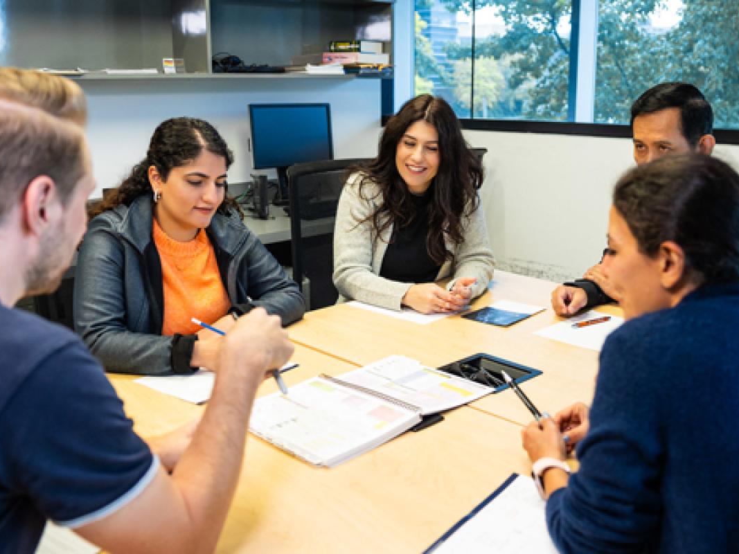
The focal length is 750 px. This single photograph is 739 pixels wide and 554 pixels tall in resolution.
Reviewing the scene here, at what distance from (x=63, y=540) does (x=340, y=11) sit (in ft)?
11.8

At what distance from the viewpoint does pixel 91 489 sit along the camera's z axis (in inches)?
31.7

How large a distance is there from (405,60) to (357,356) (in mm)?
3125

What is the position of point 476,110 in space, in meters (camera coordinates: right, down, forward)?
(0.61, -0.95, 4.24)

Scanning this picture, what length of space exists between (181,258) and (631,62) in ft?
8.39

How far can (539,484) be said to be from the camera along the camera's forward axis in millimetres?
1160

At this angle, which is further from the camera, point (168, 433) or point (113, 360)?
point (113, 360)

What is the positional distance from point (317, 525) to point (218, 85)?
3.08 m

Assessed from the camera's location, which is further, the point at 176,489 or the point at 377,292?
the point at 377,292

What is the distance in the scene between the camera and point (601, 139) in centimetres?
347

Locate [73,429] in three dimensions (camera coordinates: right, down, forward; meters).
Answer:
(-0.31, 0.16, 0.78)

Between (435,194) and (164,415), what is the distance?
4.35 feet

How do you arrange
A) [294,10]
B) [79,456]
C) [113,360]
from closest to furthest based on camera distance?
[79,456]
[113,360]
[294,10]

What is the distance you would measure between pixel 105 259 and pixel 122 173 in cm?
181

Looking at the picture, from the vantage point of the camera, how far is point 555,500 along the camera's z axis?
3.46 feet

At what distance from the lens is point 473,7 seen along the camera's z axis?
163 inches

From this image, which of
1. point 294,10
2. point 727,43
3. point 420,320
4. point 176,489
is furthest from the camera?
point 294,10

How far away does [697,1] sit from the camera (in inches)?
128

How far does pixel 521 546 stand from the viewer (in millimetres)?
1043

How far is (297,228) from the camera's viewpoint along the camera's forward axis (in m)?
2.61

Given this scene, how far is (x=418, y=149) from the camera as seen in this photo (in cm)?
249

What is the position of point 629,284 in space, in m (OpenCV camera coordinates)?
(0.35, 0.01, 0.99)

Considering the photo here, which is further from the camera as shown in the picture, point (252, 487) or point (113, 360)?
point (113, 360)
